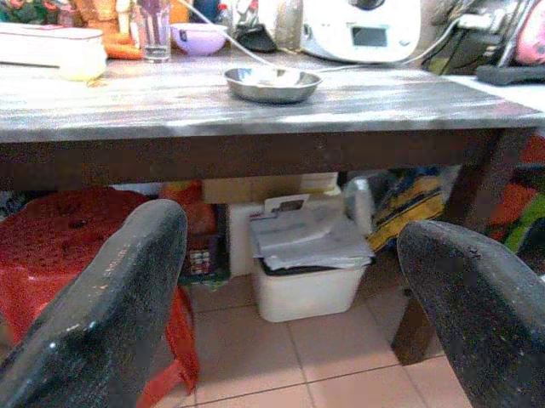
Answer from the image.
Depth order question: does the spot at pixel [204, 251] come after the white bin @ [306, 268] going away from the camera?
yes
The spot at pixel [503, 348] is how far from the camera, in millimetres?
64 mm
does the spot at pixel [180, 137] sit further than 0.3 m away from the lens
yes
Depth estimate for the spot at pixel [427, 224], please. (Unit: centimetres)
9.6 cm
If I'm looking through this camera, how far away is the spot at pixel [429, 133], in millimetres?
528 mm
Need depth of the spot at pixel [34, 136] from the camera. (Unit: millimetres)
387 mm
